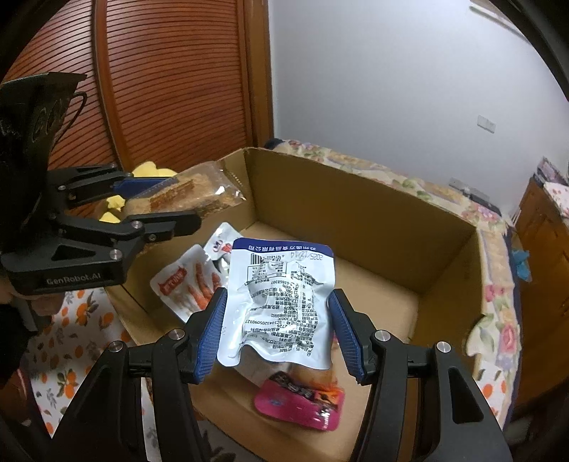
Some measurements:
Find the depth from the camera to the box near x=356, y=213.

Looks like 23.9 cm.

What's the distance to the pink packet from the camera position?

The depth is 14.7 cm.

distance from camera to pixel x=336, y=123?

I'd say 173.5 cm.

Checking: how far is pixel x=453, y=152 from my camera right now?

I'd say 124.8 cm.

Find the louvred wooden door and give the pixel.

x=160, y=89

